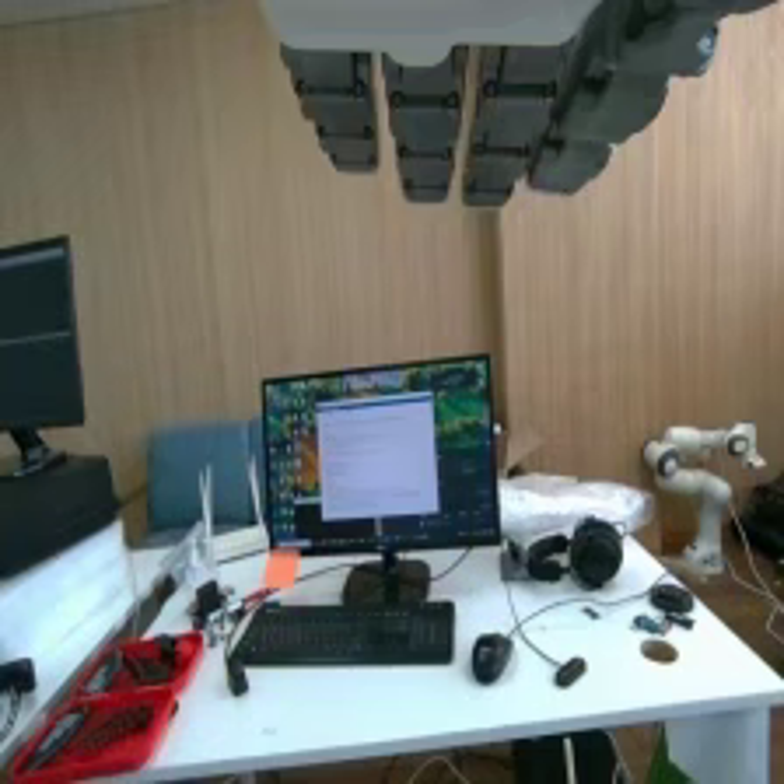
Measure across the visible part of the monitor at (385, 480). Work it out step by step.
True size ≈ 53.0 cm
Edge pixels: (266, 488), (493, 474)
Size in pixels = √((493 - 266)² + (488 - 474)²) = 227 px
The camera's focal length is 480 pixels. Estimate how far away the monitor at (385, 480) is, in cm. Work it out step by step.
Distance = focal length × true size / size in pixels = 480 × 53.0 / 227 = 112.1 cm
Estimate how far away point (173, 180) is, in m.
2.686
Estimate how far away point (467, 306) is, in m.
2.740
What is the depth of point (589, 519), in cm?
108.6
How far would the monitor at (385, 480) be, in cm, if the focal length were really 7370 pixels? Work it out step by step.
Distance = focal length × true size / size in pixels = 7370 × 53.0 / 227 = 1720.7 cm
